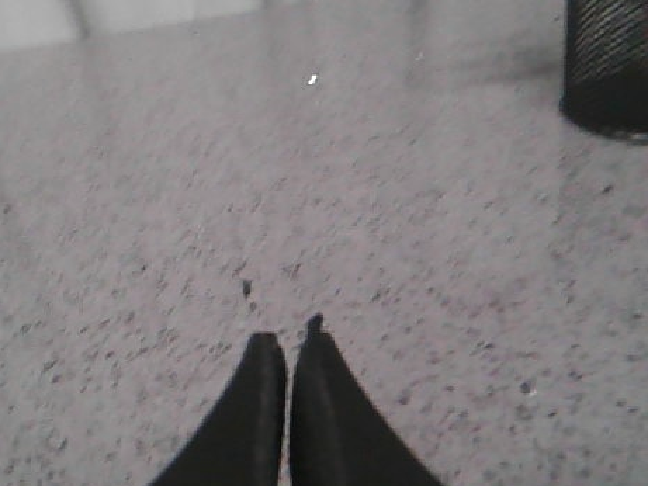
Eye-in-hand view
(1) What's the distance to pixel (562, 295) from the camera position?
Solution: 23.1 cm
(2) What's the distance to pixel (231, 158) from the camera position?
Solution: 34.2 cm
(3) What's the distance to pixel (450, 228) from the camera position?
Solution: 26.9 cm
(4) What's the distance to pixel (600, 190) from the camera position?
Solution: 28.0 cm
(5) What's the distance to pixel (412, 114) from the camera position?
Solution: 36.1 cm
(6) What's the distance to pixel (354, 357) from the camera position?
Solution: 21.7 cm
